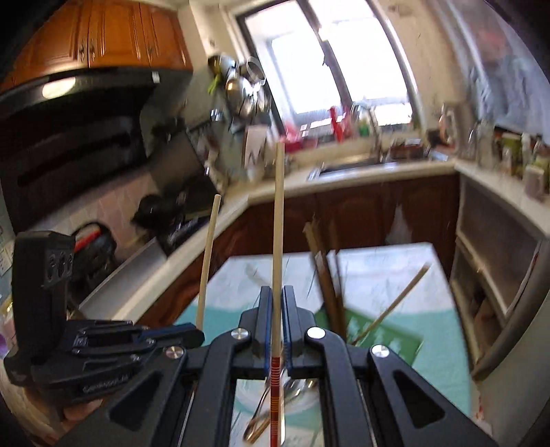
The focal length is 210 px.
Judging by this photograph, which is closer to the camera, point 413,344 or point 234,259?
point 413,344

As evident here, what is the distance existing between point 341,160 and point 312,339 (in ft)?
4.97

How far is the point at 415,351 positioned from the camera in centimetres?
25.2

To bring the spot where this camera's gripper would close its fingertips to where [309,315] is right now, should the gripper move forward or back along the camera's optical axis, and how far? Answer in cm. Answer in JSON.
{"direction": "back", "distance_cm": 3.6}

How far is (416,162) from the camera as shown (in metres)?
0.89

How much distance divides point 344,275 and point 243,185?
1006mm

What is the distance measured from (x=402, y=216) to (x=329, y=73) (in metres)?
1.32

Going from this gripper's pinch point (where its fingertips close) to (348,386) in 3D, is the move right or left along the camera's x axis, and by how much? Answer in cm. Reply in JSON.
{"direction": "right", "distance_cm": 2.1}

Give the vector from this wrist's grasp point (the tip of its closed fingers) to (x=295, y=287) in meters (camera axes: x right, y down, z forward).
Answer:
(0.048, 0.089, 0.393)

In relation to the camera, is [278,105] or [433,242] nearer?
[433,242]

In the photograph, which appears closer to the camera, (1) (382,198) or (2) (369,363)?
(2) (369,363)

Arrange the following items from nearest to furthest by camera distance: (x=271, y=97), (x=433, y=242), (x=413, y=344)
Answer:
(x=413, y=344) < (x=433, y=242) < (x=271, y=97)

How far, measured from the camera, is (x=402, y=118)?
1303 mm

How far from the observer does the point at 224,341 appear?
7.2 centimetres

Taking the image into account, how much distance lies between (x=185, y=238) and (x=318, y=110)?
1462 millimetres

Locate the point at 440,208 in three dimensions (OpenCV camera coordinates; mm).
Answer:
(878, -152, 869)

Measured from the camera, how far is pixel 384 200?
967 mm

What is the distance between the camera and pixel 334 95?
1413 millimetres

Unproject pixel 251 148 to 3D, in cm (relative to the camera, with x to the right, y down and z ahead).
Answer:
(-15.5, -54.5, 121.1)

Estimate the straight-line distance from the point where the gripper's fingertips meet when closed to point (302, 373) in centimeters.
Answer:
6.6

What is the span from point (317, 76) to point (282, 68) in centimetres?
31.8

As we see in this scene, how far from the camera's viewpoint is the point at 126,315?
1.482 ft

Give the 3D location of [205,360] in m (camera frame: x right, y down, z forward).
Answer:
(-0.025, 0.043, 0.063)

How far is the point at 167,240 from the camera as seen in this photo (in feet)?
2.62

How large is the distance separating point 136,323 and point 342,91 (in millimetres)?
1953

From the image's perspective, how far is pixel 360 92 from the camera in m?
1.34

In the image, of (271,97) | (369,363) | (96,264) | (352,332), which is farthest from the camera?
(271,97)
